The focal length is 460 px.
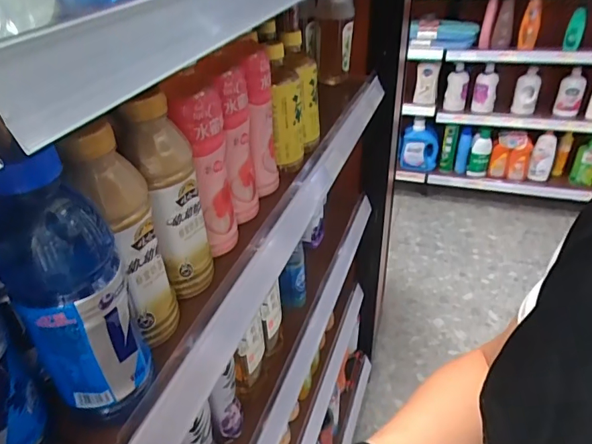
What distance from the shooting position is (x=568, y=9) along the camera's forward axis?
5.295 ft

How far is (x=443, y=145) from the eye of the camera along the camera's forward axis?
1974 millimetres

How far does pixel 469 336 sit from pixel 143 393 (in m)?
1.509

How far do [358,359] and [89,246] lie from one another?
122.1cm

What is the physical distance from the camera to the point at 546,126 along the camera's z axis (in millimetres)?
1837

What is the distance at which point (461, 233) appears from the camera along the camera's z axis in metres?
2.034

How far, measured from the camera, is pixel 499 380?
0.282 m

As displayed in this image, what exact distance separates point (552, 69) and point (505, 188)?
0.497 metres

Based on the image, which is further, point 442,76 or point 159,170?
point 442,76

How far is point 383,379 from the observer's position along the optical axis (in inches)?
60.64

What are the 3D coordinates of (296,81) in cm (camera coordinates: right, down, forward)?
(-0.1, -17.8, 58.4)

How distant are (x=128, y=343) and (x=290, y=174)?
0.396m

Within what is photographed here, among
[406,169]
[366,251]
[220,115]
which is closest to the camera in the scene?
[220,115]

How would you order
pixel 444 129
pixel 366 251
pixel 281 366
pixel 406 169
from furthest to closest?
pixel 406 169 → pixel 444 129 → pixel 366 251 → pixel 281 366

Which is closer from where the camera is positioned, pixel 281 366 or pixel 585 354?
pixel 585 354

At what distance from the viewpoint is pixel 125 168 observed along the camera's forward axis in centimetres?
33.1

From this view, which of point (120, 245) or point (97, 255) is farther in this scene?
point (120, 245)

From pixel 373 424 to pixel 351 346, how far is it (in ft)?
0.874

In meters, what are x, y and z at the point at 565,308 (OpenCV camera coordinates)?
(0.134, 0.043, 0.242)

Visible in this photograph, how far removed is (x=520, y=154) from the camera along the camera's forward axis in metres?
1.915

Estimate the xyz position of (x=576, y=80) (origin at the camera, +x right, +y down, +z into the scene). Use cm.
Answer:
(98.0, -49.7, 170.6)

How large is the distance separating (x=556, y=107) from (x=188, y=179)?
1782 mm

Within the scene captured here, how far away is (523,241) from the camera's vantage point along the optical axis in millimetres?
1955
